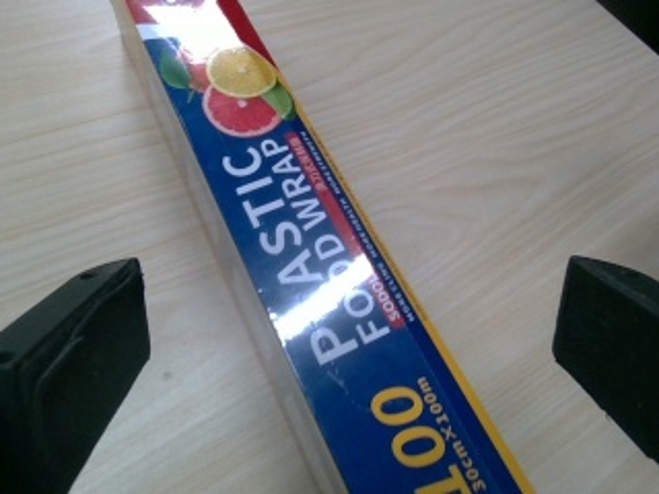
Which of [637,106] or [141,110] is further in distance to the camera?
[637,106]

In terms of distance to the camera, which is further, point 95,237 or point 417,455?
point 95,237

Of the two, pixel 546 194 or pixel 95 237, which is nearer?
pixel 95 237

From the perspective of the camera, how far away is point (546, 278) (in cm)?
23.7

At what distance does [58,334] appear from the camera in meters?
0.064

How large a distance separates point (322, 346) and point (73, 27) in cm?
24.0

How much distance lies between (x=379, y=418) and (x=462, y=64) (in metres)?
0.256

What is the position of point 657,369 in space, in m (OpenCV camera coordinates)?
(0.052, 0.020, 0.073)

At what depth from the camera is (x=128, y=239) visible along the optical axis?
19.6 cm

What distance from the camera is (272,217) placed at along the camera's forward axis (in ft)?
0.509

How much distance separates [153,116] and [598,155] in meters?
0.271

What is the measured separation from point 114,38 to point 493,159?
232mm

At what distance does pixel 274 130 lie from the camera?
0.563 feet

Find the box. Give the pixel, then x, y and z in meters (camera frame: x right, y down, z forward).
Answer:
(314, 268), at (-0.005, 0.007, 0.149)

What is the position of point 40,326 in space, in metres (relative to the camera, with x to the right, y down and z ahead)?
(-0.044, 0.012, 0.064)

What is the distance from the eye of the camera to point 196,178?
6.86 inches

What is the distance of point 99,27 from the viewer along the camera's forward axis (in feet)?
0.822

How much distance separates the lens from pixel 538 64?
1.060 ft
